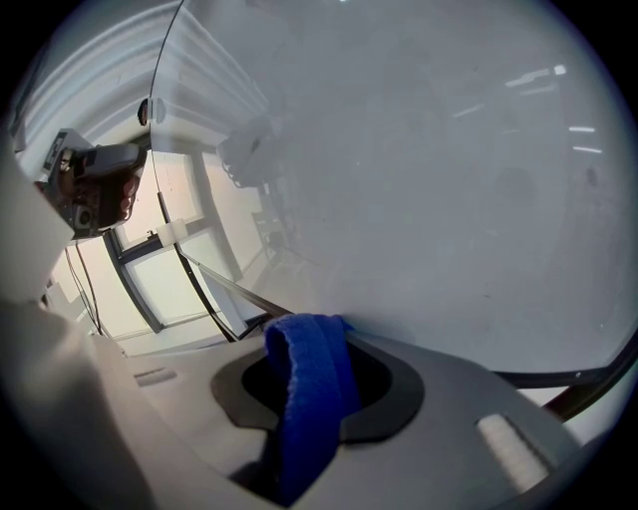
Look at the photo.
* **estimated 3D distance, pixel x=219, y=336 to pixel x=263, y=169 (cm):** 145.2
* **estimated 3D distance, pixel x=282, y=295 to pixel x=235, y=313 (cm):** 123.9
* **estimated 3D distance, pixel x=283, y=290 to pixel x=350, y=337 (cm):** 7.7
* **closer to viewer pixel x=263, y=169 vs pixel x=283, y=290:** pixel x=263, y=169
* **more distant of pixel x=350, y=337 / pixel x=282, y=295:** pixel x=282, y=295
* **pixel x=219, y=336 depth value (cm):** 104.6
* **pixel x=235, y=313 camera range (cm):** 110.2
